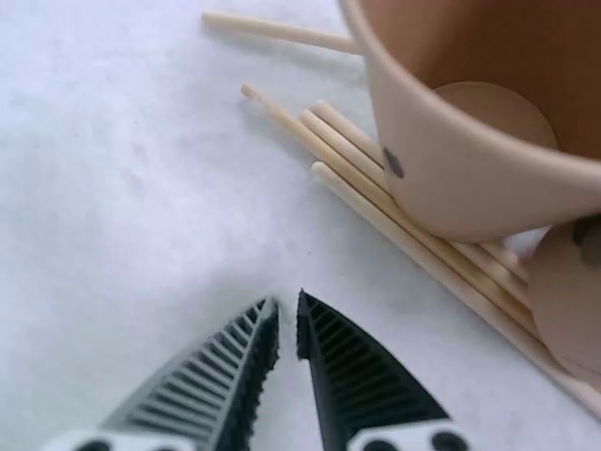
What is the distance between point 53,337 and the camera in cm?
14.7

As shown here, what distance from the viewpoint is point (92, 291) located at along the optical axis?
14.9 cm

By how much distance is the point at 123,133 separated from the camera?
15.9 cm

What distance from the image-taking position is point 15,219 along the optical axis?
157 millimetres

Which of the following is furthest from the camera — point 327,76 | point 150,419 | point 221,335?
point 327,76

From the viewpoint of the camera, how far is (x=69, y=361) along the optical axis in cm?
14.5

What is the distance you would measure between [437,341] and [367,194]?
0.052 meters

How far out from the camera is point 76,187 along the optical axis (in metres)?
0.157

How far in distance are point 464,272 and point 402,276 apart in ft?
0.062

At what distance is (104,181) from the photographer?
0.512 ft

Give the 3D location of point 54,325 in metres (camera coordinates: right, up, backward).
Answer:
(-0.086, -0.034, -0.148)

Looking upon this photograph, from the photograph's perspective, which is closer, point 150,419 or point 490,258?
point 150,419

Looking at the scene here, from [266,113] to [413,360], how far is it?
0.324 feet

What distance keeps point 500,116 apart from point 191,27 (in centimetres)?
11.9

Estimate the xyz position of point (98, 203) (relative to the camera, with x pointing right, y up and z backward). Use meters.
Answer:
(-0.074, 0.008, -0.155)

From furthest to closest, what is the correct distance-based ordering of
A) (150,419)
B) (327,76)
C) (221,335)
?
(327,76) → (221,335) → (150,419)

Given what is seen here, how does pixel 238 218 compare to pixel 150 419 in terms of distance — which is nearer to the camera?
pixel 150 419

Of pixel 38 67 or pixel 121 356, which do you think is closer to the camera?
pixel 121 356

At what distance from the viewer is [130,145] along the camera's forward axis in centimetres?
15.8

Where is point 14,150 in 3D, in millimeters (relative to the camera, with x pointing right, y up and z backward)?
(-110, 29, -163)

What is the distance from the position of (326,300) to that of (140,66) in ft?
0.373

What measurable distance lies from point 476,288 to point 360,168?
2.10 inches

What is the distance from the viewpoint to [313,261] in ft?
0.467
